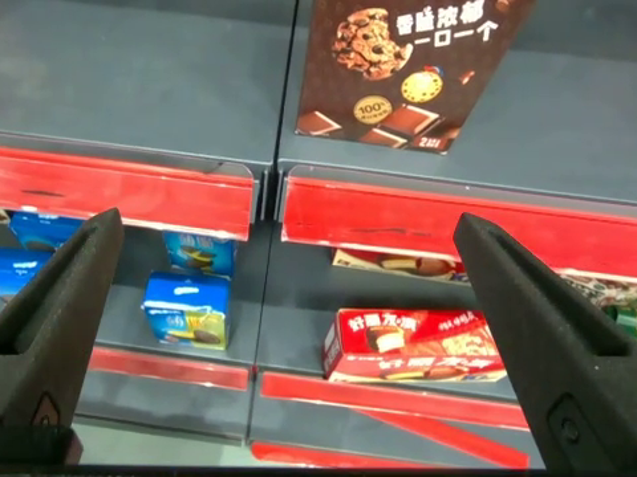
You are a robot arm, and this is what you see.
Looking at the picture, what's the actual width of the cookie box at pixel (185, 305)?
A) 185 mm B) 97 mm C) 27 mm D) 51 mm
B) 97 mm

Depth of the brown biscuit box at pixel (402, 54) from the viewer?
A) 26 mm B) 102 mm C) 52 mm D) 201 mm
D) 201 mm

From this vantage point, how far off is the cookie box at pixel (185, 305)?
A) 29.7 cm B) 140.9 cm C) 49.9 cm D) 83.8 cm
C) 49.9 cm

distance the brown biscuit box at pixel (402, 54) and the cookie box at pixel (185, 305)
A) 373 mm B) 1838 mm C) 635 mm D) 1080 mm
A) 373 mm

